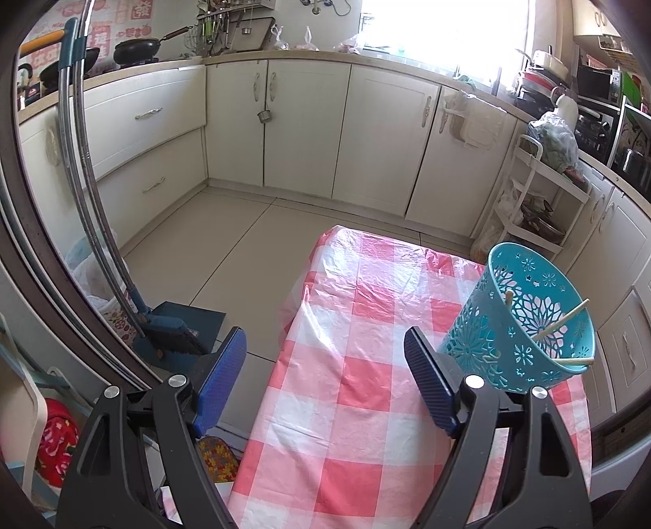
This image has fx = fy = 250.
Which is farther out, the spot at <518, 149> or the spot at <462, 209>?
spot at <462, 209>

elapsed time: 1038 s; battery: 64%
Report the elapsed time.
1038 s

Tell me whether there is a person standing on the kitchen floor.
No, nobody is there.

Distance between the spot at <273, 143> and the pink checked tablecloth seen at <346, 366> please
Answer in millimetres.
1103

Check: the pink checked tablecloth seen at <346, 366> nearer than 140 mm to camera? (Y/N)
N

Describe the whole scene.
This is a kitchen with pale cabinets along the walls, a tiled floor and a bright window. In front is a table with a red and white checked cover, holding a teal openwork basket with sticks in it. Black gripper fingers with blue pads reach in from the bottom, and a white shelf cart stands near the right-hand cabinets.

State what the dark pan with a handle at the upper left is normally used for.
It is normally used for frying or cooking food on a stove.

